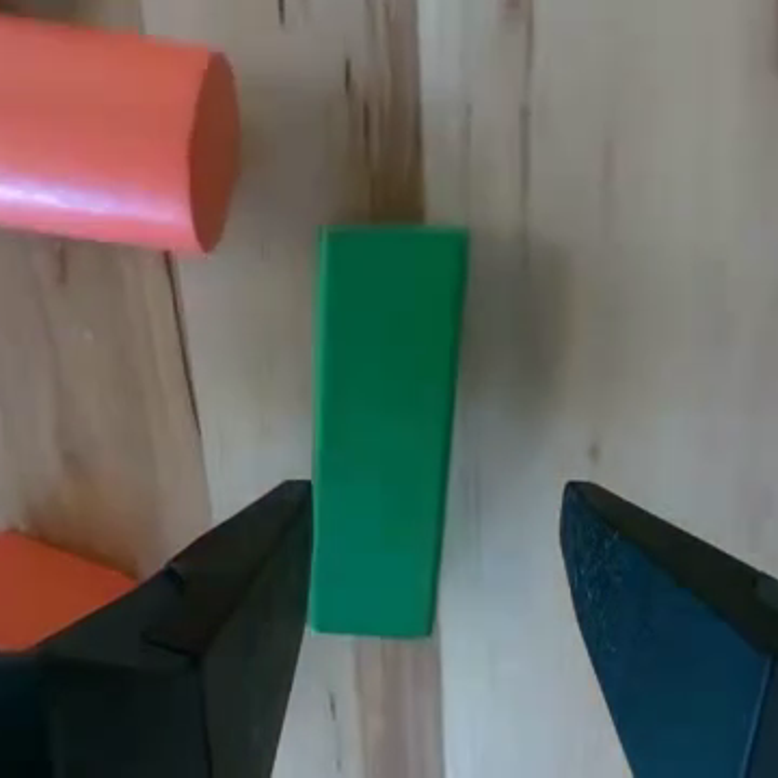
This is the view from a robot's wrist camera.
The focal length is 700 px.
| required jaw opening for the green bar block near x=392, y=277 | 0.021 m |
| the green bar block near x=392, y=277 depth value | 0.104 m |
